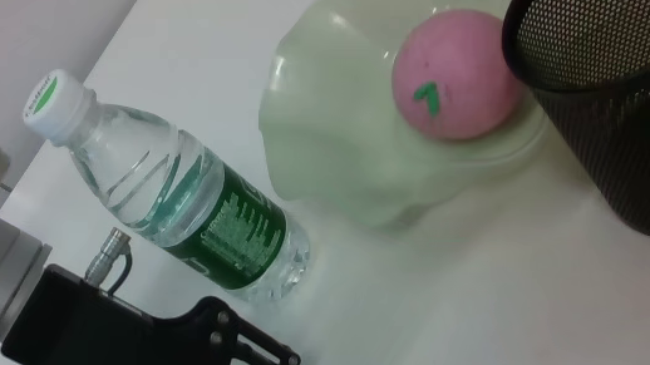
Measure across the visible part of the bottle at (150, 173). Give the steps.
Actual size ≈ 17.7 cm
Endpoints: (39, 83), (290, 288)
Size in pixels = √((290 − 39)² + (288 − 83)²) = 324 px
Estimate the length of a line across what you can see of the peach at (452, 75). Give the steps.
Actual size ≈ 6.5 cm
Endpoints: (430, 16), (476, 139)
Size in pixels = √((476 − 430)² + (139 − 16)²) = 131 px
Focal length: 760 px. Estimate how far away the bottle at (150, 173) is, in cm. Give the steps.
Depth = focal length × actual size ÷ size in pixels = 760 × 17.7 ÷ 324 = 41.5 cm
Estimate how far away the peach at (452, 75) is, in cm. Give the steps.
Depth = focal length × actual size ÷ size in pixels = 760 × 6.5 ÷ 131 = 37.7 cm
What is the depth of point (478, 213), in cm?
38.6
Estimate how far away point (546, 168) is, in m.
0.371
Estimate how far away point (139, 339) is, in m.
0.332
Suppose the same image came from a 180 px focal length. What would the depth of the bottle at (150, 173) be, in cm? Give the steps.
Depth = focal length × actual size ÷ size in pixels = 180 × 17.7 ÷ 324 = 9.8 cm
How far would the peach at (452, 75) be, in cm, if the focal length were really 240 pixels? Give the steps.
Depth = focal length × actual size ÷ size in pixels = 240 × 6.5 ÷ 131 = 11.9 cm
